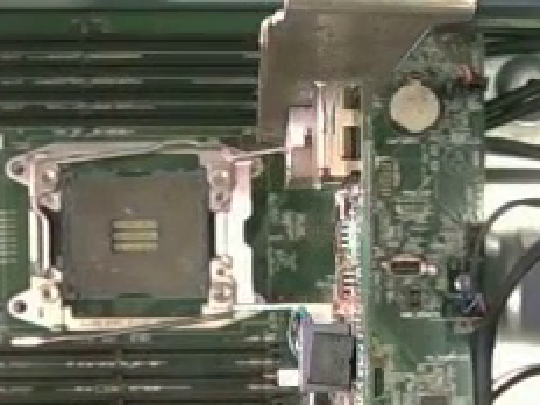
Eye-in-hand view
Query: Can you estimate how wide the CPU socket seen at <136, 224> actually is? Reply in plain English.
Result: Best guess: 8.5 centimeters.
